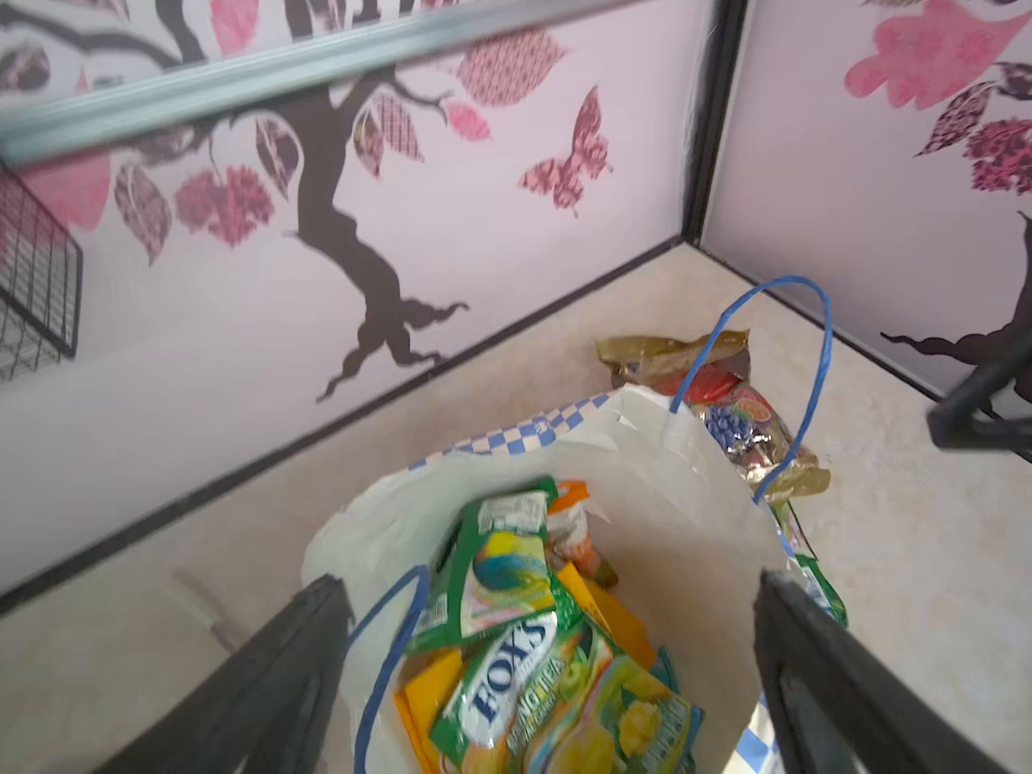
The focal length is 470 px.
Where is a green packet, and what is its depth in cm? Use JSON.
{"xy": [493, 578], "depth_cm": 35.4}
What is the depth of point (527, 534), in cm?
38.6
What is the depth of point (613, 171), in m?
0.784
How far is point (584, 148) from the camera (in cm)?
72.2
